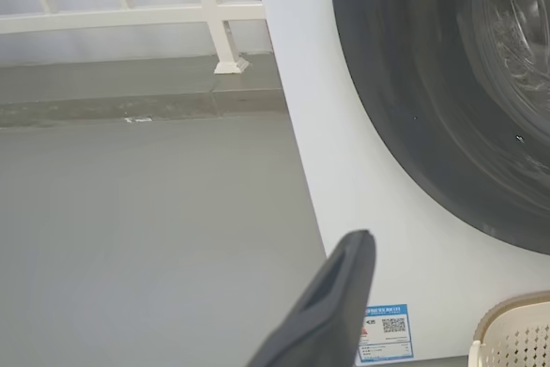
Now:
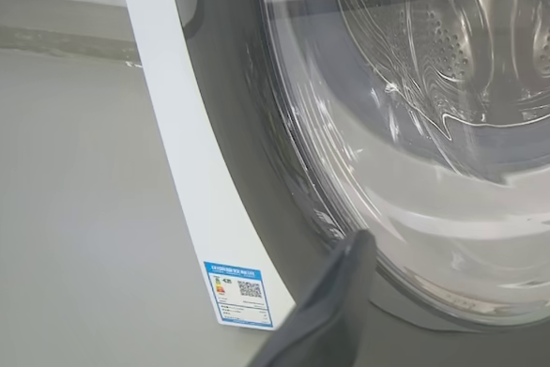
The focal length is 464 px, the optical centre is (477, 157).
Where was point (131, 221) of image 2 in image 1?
[206, 285]
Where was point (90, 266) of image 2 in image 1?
[186, 342]
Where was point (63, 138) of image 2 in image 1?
[88, 214]
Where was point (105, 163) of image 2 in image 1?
[147, 231]
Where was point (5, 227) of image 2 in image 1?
[71, 324]
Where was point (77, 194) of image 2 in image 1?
[133, 270]
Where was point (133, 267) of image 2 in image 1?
[233, 333]
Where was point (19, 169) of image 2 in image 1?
[55, 258]
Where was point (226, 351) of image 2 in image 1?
out of view
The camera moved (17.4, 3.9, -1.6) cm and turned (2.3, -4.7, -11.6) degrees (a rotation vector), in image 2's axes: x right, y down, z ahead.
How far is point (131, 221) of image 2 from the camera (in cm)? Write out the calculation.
Same point in image 1: (206, 285)
Lens distortion: too large to triangulate
Estimated depth ~ 74.0 cm
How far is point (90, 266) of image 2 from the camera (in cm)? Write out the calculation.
Same point in image 1: (186, 342)
Lens distortion: too large to triangulate
Estimated depth ~ 65.2 cm
